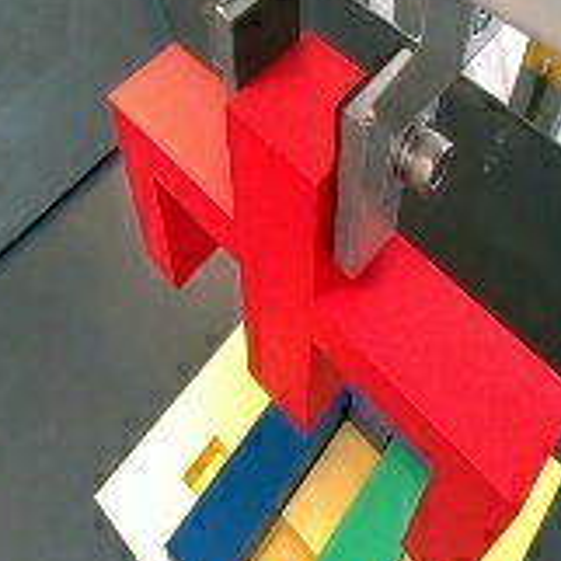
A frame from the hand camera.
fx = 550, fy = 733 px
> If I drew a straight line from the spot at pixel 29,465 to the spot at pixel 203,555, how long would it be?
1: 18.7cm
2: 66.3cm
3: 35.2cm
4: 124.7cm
1: 18.7cm
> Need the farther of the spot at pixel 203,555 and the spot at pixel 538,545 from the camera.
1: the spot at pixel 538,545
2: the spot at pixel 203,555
1: the spot at pixel 538,545
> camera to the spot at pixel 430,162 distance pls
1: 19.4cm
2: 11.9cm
2: 11.9cm
